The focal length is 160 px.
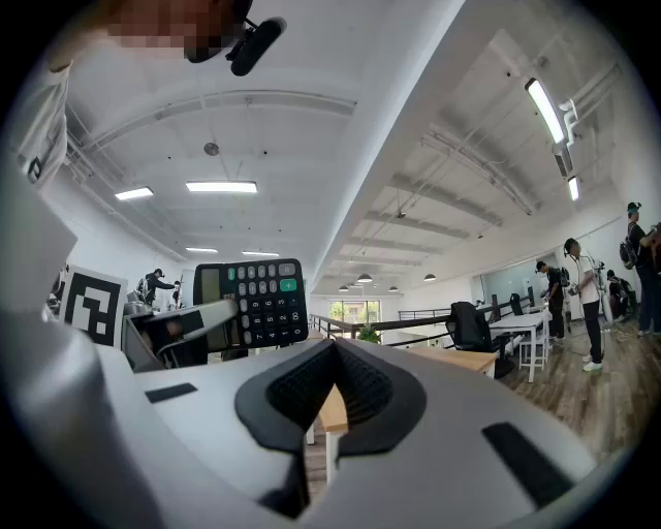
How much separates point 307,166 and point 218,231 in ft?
14.484

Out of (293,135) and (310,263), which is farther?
(310,263)

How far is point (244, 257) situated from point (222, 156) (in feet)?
14.073

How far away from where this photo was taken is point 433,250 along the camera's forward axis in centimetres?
640.7

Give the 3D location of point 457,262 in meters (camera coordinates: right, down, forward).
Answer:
(5.285, -0.005, 5.664)

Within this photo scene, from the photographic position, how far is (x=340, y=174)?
209.9 cm

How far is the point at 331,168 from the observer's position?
278.2cm

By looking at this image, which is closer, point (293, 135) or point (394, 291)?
point (293, 135)

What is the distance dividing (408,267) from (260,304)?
907.3cm

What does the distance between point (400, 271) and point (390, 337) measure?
3.866 m

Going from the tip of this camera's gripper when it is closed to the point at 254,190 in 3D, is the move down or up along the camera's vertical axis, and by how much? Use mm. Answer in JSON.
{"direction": "up", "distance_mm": 1160}

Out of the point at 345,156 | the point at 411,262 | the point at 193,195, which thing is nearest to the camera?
the point at 345,156

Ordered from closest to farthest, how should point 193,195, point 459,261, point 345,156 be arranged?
point 345,156 < point 193,195 < point 459,261

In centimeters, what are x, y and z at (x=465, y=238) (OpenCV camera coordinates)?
(519.5, -98.0, 504.7)

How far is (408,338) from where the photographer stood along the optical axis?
824.3cm

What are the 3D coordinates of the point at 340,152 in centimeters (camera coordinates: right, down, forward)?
(11.5, -173.0, 215.0)

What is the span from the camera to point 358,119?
1.365 meters

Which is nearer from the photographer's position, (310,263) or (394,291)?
(310,263)

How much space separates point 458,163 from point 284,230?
5059mm

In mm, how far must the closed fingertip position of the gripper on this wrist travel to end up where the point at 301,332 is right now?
103

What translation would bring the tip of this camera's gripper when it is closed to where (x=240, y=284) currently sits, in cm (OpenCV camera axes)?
(-11.4, -2.5, 7.9)

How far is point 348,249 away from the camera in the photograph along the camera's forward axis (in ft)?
20.550

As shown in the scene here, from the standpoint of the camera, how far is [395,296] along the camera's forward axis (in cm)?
836.4

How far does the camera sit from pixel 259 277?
0.639 ft

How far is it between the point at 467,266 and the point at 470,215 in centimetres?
233.9

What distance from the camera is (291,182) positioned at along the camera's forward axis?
10.266ft

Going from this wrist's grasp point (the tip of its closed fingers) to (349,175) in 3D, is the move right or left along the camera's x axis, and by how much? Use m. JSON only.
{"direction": "right", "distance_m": 0.193}
